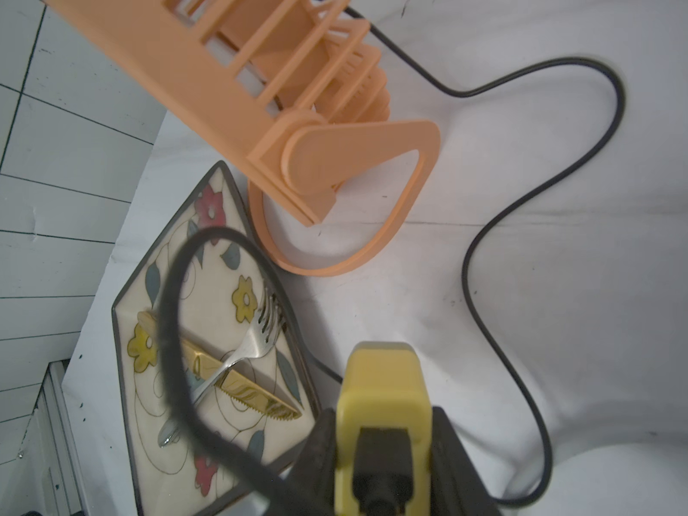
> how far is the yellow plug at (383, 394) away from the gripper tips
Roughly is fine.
Right now, the yellow plug at (383, 394) is 1 inch from the gripper tips.
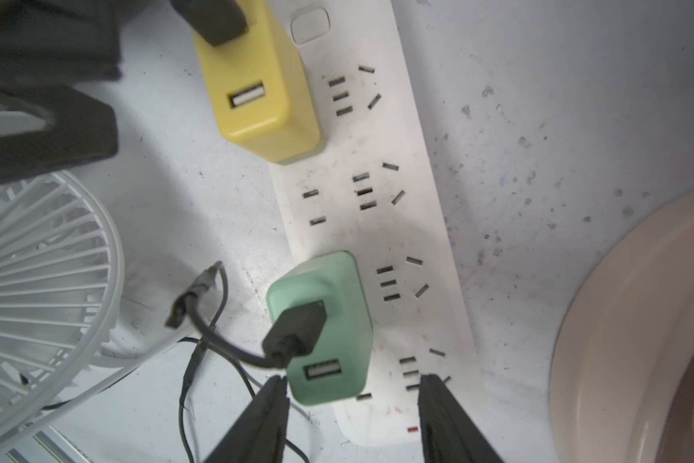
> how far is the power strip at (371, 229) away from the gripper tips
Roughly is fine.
Right now, the power strip at (371, 229) is 3 inches from the gripper tips.
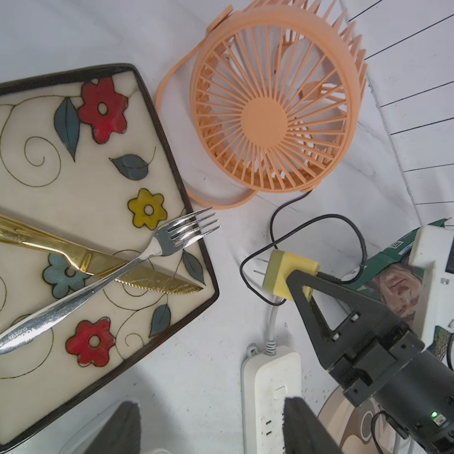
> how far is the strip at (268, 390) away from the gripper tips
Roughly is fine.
Right now, the strip at (268, 390) is 11 inches from the gripper tips.
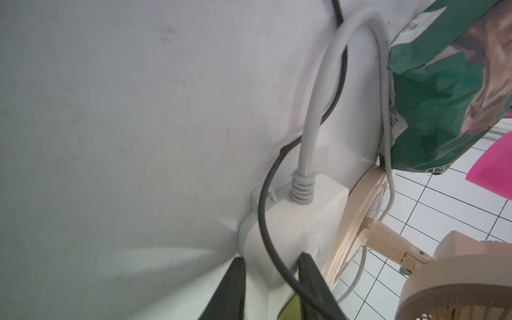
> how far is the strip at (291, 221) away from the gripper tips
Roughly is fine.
Right now, the strip at (291, 221) is 1 inch from the gripper tips.
